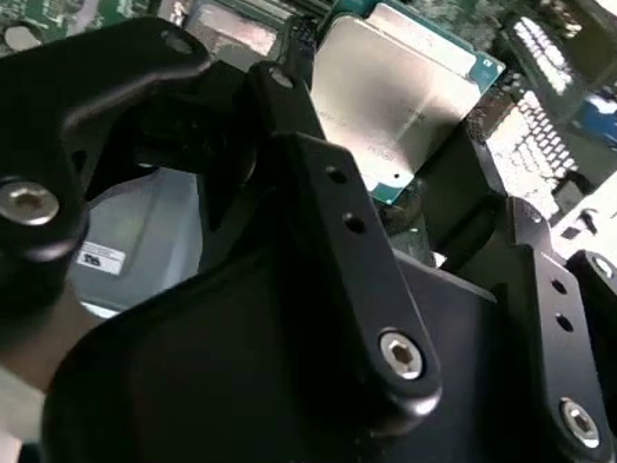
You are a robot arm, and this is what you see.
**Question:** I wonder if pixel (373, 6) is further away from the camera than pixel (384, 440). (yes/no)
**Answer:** Yes

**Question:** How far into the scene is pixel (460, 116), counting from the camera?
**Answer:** Estimated at 14.6 centimeters.

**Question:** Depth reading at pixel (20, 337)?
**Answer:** About 6.5 centimeters from the camera.

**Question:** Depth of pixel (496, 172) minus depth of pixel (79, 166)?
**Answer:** Around 5.0 centimeters deeper.

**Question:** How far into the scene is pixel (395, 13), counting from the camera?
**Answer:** That's 12.8 centimeters.

